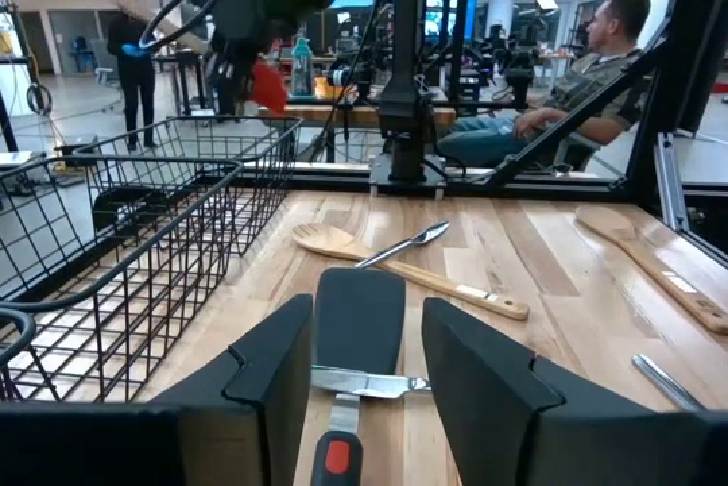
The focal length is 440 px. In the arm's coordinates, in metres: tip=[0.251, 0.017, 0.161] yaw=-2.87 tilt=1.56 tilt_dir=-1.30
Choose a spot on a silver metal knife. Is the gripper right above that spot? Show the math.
Silver metal knife: pixel (339, 380)
Spot straight below the gripper: below the picture
Offset right in the picture ≈ -0.008 m
Offset up in the picture ≈ 0.150 m
Picture right, in the arm's axes = (cos(yaw), sin(yaw)) = (cos(-2.87), sin(-2.87)) = (-0.963, -0.268)
Picture up, in the arm's axes = (-sin(yaw), cos(yaw)) = (0.268, -0.963)
Move = offset right × picture right + offset up × picture up = -0.008 × (-0.963, -0.268) + 0.150 × (0.268, -0.963) = (0.048, -0.142) m
New position = tip + move = (0.251, 0.017) + (0.048, -0.142) = (0.299, -0.125) m
Length of the move = √(0.048² + (-0.142)²) = 0.150 m
Lined up (within 0.02 m)? 0.150 ≥ 0.02, so no
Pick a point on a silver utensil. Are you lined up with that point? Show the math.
Silver utensil: pixel (390, 251)
Spot straight below the gripper: below the picture
Offset right in the picture ≈ 0.048 m
Offset up in the picture ≈ 0.335 m
Picture right, in the arm's axes = (cos(yaw), sin(yaw)) = (cos(-2.87), sin(-2.87)) = (-0.963, -0.268)
Picture up, in the arm's axes = (-sin(yaw), cos(yaw)) = (0.268, -0.963)
Move = offset right × picture right + offset up × picture up = 0.048 × (-0.963, -0.268) + 0.335 × (0.268, -0.963) = (0.044, -0.335) m
New position = tip + move = (0.251, 0.017) + (0.044, -0.335) = (0.295, -0.318) m
Length of the move = √(0.044² + (-0.335)²) = 0.338 m
Lined up (within 0.02 m)? 0.338 ≥ 0.02, so no
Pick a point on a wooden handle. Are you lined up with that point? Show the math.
Wooden handle: pixel (488, 301)
Spot straight below the gripper: below the picture
Offset right in the picture ≈ 0.124 m
Offset up in the picture ≈ 0.243 m
Picture right, in the arm's axes = (cos(yaw), sin(yaw)) = (cos(-2.87), sin(-2.87)) = (-0.963, -0.268)
Picture up, in the arm's axes = (-sin(yaw), cos(yaw)) = (0.268, -0.963)
Move = offset right × picture right + offset up × picture up = 0.124 × (-0.963, -0.268) + 0.243 × (0.268, -0.963) = (-0.054, -0.267) m
New position = tip + move = (0.251, 0.017) + (-0.054, -0.267) = (0.197, -0.250) m
Length of the move = √((-0.054)² + (-0.267)²) = 0.272 m
Lined up (within 0.02 m)? 0.272 ≥ 0.02, so no
